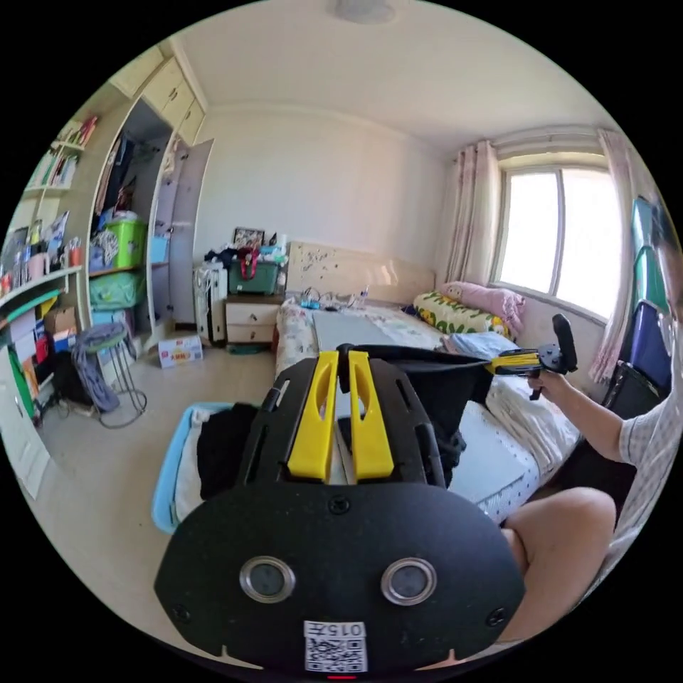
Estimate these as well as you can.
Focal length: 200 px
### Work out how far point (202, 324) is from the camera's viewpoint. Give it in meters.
About 1.81 meters

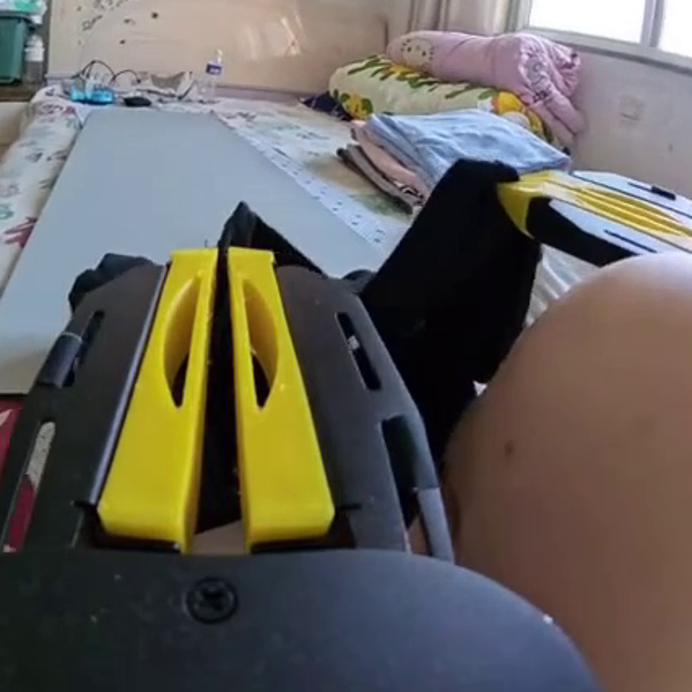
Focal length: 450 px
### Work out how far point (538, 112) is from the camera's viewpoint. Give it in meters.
About 1.71 meters

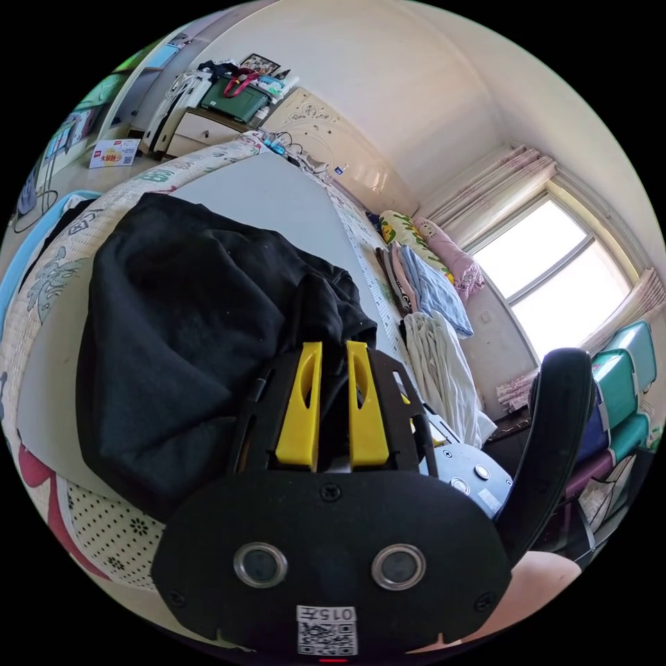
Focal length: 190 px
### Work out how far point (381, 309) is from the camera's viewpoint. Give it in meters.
About 0.53 meters

